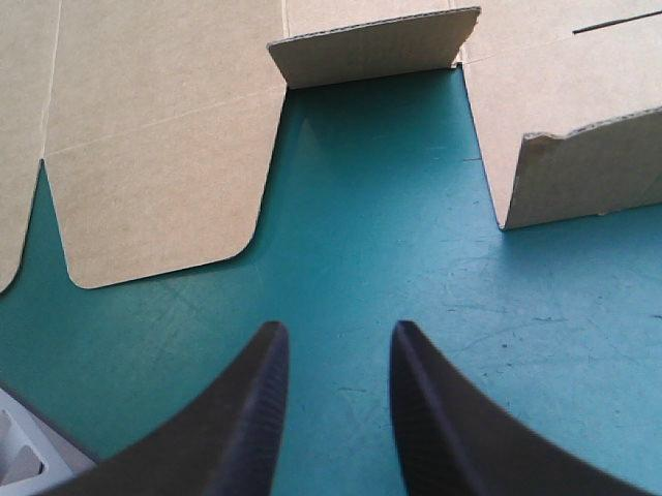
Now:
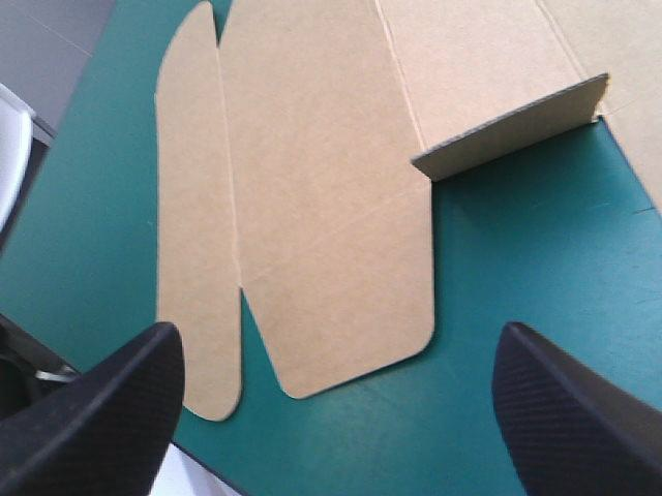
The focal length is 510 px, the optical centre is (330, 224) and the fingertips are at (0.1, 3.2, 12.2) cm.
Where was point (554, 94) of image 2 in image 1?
[426, 14]
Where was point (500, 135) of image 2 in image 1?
[364, 47]
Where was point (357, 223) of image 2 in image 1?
[197, 115]
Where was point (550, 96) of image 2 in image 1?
[422, 15]
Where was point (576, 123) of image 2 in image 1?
[437, 64]
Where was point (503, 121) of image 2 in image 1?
[371, 28]
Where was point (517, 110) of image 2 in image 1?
[387, 20]
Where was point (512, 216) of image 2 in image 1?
[356, 142]
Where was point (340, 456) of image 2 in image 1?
[121, 351]
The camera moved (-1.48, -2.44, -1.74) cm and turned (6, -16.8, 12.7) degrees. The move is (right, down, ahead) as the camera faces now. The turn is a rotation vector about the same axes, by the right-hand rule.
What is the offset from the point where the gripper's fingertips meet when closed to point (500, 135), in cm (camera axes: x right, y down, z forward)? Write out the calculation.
In image 1: (364, 47)
Lens distortion: small
With the camera's turn undone = (364, 47) rotated by (-6, 16.8, -12.7) degrees = (481, 77)
Shift in y = 77 - 135 = -58 px
Pixels from centre = 77 - 224 = -147 px
Depth = (focal length × move down - pixels from centre × move ahead) / shift = (510 × (-2.44) - (-147) × (-1.74)) / (-58) = (-1244.4 - 255.78) / (-58) = -1500.18 / (-58) = 25.9 cm
Right of the camera = (x - centre x) × depth / focal length = (500 - 330) × 25.9 / 510 = 8.6 cm
Down from the camera = (y - centre y) × depth / focal length = (135 - 224) × 25.9 / 510 = -4.5 cm
Offset = (right, down, depth) - fingertips = (8.6, -4.5, 25.9) - (0.1, 3.2, 12.2) = (8.5, -7.7, 13.7) cm
Would the fingertips close on that exact spot? no
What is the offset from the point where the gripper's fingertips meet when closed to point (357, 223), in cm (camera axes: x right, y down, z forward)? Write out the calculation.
In image 1: (197, 115)
Lens distortion: small
With the camera's turn undone = (197, 115) rotated by (-6, 16.8, -12.7) degrees = (335, 187)
Shift in y = 187 - 223 = -36 px
Pixels from centre = 187 - 224 = -37 px
Depth = (focal length × move down - pixels from centre × move ahead) / shift = (510 × (-2.44) - (-37) × (-1.74)) / (-36) = (-1244.4 - 64.38) / (-36) = -1308.78 / (-36) = 36.4 cm
Right of the camera = (x - centre x) × depth / focal length = (357 - 330) × 36.4 / 510 = 1.9 cm
Down from the camera = (y - centre y) × depth / focal length = (223 - 224) × 36.4 / 510 = -0.1 cm
Offset = (right, down, depth) - fingertips = (1.9, -0.1, 36.4) - (0.1, 3.2, 12.2) = (1.8, -3.3, 24.2) cm
Would the fingertips close on that exact spot? no
